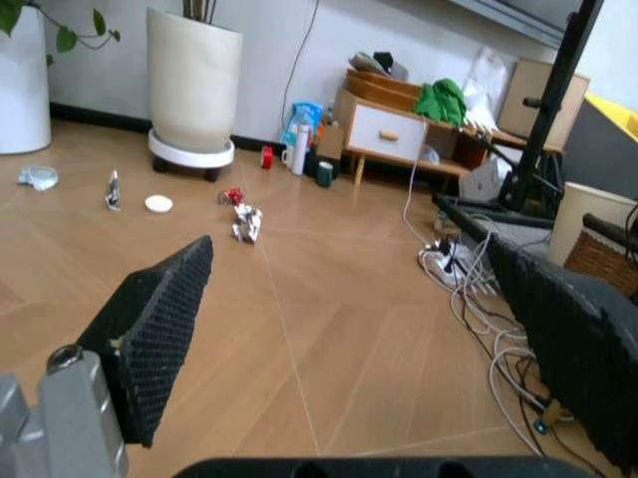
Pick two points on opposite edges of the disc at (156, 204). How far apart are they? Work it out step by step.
Actual span ~ 9.6 cm
Opposite edges: (145, 204), (172, 204)
Apparent span = 172 - 145 = 27 px
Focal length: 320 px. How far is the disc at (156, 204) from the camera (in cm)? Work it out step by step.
Depth = focal length * actual span / apparent span = 320 * 9.6 / 27 = 113.8 cm
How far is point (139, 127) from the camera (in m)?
1.782
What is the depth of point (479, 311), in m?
1.170
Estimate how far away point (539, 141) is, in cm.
162.9
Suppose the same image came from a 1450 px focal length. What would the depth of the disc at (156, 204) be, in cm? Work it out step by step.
Depth = focal length * actual span / apparent span = 1450 * 9.6 / 27 = 515.6 cm
